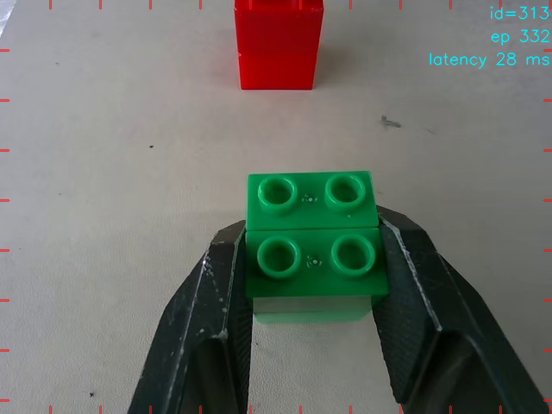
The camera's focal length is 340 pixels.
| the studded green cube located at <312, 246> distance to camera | 0.08 m |
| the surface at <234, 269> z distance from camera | 0.07 m |
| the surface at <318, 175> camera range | 0.09 m |
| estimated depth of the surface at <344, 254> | 0.08 m |
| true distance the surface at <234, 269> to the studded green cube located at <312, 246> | 0.02 m |
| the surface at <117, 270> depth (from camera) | 0.11 m |
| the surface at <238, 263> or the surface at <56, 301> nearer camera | the surface at <238, 263> |
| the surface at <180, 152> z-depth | 0.13 m |
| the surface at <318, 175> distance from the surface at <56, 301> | 0.10 m |
